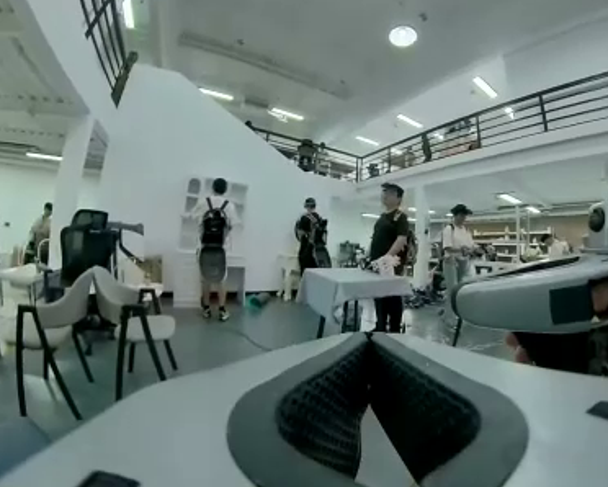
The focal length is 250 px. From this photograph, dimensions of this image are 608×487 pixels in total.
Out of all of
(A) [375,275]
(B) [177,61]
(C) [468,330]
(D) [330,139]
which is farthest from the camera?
(D) [330,139]

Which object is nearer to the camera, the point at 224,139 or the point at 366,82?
the point at 224,139

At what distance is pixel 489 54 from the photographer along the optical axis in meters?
3.453

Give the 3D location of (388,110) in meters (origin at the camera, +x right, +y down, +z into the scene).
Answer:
(2.568, -4.290, 6.891)

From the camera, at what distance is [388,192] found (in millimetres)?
2702

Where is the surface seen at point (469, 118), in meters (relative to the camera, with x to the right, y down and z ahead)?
(3.576, -2.753, 4.200)

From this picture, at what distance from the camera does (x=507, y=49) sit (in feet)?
10.048

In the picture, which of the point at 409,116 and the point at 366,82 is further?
the point at 409,116

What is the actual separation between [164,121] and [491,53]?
267.45 inches

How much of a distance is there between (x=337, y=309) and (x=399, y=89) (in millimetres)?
7101

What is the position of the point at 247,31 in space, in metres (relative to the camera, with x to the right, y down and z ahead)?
(-1.824, -5.513, 5.345)

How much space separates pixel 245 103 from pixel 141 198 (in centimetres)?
667.6

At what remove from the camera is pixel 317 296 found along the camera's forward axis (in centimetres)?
229.0

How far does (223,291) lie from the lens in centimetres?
360.1

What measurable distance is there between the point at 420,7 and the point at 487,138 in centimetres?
346.1

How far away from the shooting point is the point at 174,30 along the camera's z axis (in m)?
5.219

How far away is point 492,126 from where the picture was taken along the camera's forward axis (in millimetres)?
3793

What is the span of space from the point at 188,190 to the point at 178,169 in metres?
0.411

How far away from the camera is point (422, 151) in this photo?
19.269ft

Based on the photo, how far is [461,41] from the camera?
3.912 m

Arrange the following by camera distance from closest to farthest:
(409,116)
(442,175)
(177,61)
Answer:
(442,175) → (177,61) → (409,116)

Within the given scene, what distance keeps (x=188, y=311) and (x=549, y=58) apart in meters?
7.771

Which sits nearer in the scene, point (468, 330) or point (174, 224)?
point (468, 330)
